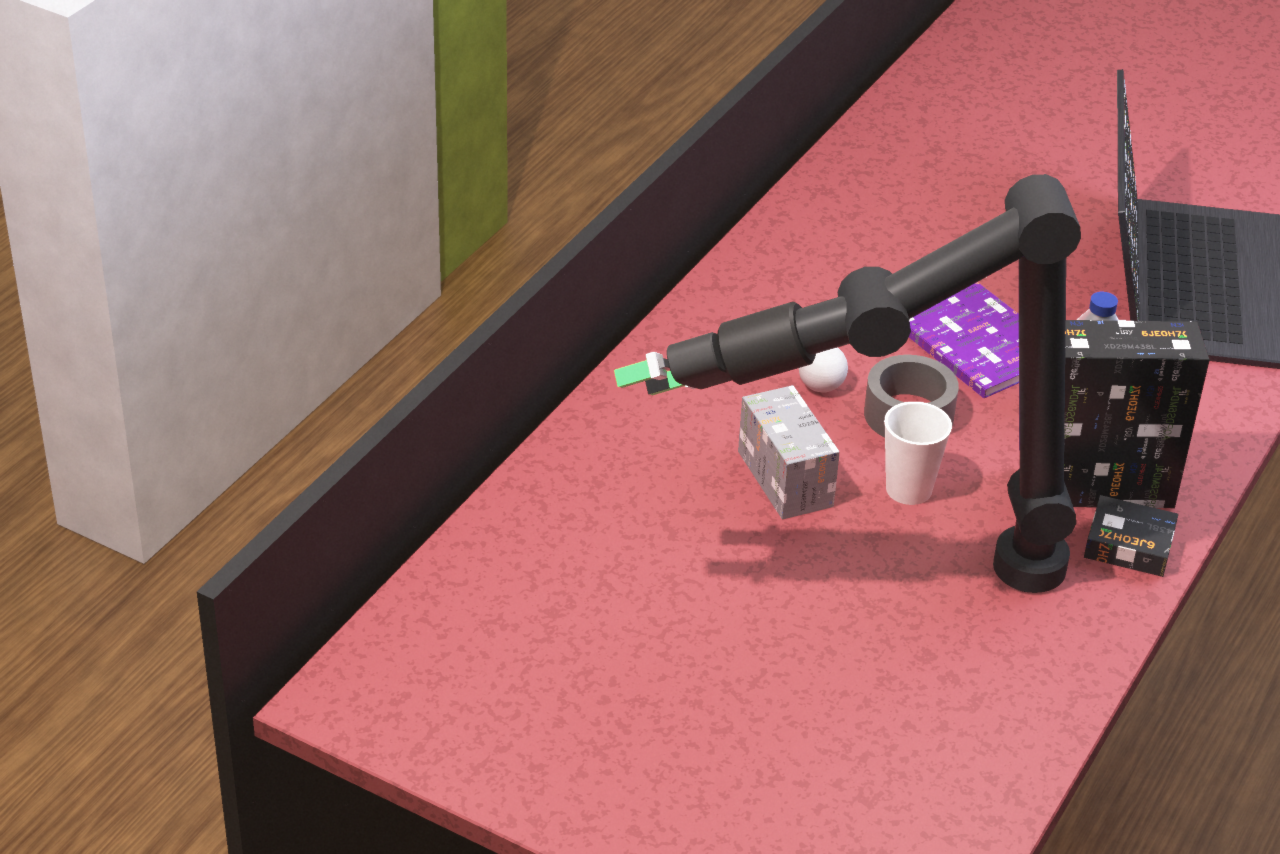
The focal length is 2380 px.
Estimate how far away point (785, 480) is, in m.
2.546
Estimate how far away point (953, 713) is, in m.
2.368
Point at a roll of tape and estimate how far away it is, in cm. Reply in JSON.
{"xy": [908, 382], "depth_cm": 274.4}
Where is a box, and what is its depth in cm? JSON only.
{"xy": [788, 452], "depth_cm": 254.4}
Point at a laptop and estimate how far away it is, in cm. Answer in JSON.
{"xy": [1200, 265], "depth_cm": 294.9}
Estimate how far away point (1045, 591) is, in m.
2.502
